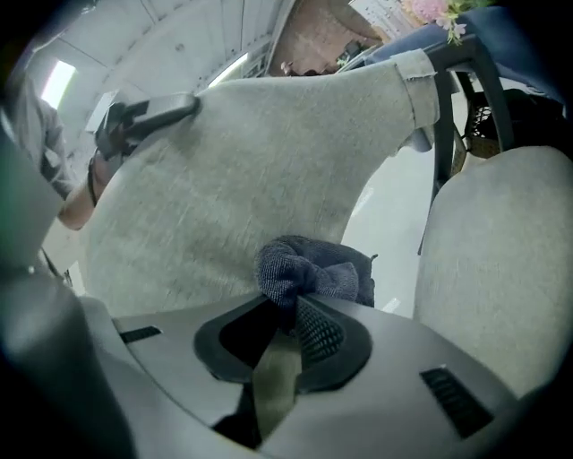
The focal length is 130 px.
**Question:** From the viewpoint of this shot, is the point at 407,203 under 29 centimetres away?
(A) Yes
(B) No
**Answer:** (B) No

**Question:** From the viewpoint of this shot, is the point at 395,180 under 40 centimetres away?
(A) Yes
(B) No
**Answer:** (B) No

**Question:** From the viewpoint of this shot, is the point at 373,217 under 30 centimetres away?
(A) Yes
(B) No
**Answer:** (B) No

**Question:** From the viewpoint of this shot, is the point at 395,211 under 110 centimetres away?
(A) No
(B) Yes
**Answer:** (B) Yes

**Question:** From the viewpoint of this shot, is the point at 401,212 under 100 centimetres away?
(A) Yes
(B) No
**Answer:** (A) Yes

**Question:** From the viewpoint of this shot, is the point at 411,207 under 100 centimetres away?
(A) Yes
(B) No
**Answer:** (A) Yes

